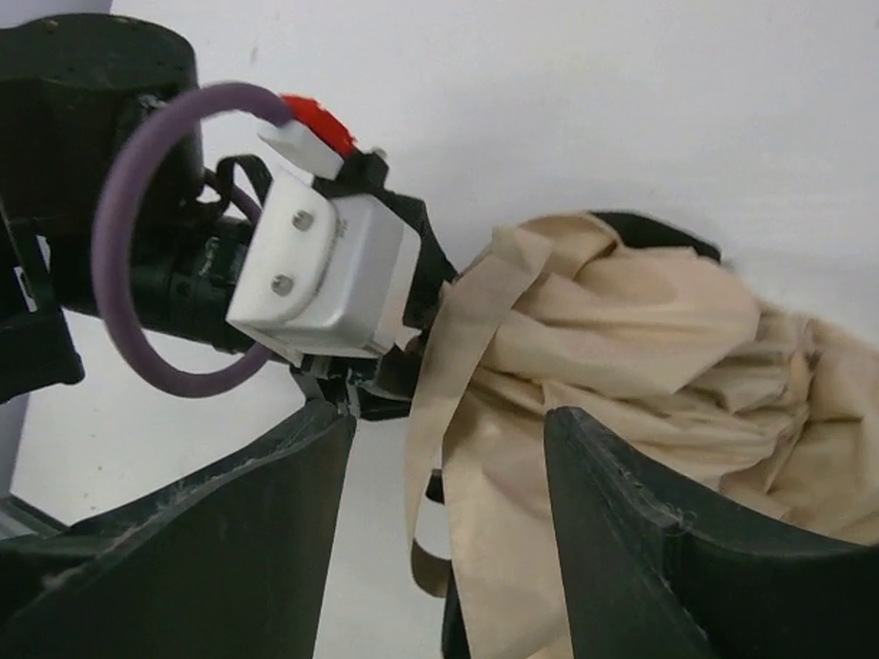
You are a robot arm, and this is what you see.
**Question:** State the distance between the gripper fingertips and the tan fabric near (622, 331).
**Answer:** 10 centimeters.

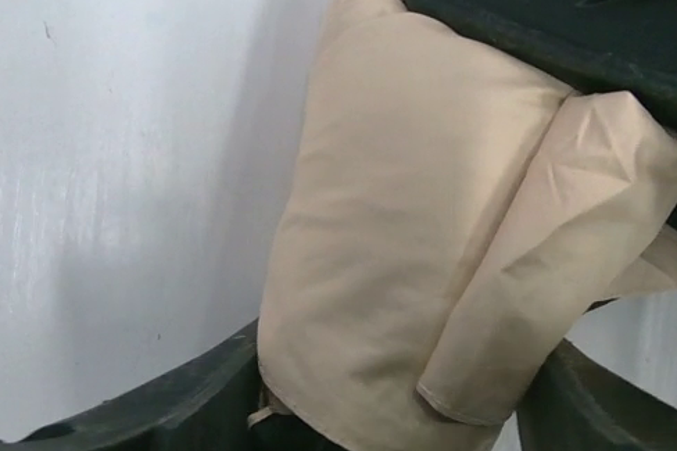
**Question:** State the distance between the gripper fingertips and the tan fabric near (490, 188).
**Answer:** 6 centimeters.

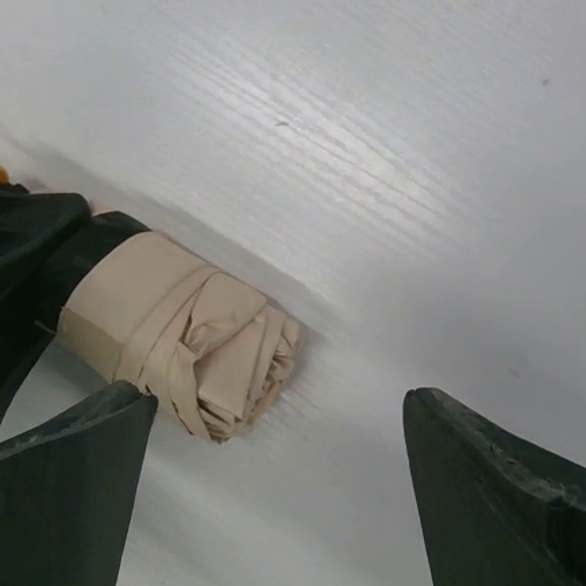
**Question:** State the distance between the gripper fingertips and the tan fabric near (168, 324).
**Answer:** 10 centimeters.

